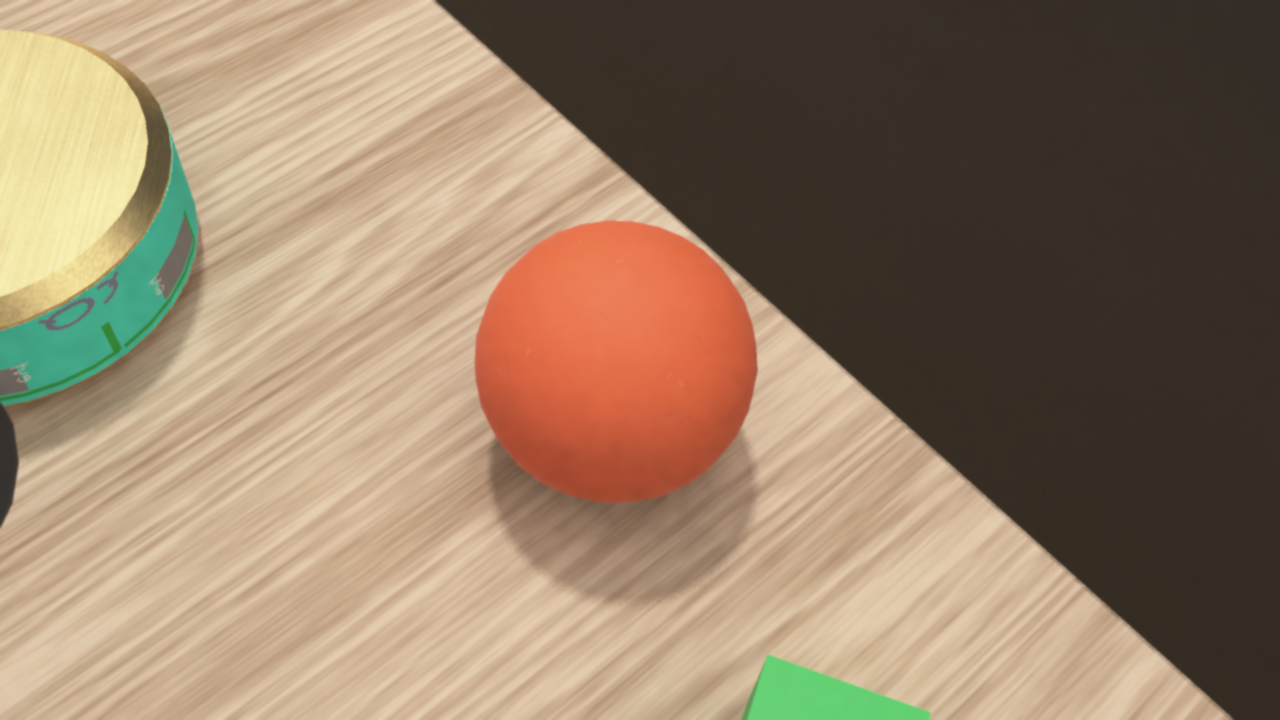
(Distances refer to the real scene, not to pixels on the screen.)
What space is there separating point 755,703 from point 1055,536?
0.30 metres

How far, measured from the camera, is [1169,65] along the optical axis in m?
0.34

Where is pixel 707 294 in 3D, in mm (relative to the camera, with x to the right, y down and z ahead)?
(13, -12, 246)

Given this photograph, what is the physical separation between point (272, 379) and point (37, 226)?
2.24 inches

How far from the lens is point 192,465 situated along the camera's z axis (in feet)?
0.91

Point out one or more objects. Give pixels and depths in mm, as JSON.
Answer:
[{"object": "ball", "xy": [615, 361], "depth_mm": 236}]

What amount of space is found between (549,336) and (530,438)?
0.02 m

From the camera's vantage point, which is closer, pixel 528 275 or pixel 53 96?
pixel 528 275

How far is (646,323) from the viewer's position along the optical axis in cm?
23.7

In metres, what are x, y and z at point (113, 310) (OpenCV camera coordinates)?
(-0.110, -0.010, 0.273)

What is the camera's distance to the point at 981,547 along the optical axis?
0.28 m

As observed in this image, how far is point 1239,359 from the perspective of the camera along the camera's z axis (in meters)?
0.38

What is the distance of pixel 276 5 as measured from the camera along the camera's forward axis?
0.35 meters

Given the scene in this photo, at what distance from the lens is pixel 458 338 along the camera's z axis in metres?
0.30

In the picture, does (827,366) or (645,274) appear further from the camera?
(827,366)

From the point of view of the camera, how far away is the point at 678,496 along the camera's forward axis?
0.28 m

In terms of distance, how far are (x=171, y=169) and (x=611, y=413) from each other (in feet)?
0.38

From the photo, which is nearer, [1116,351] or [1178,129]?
[1178,129]
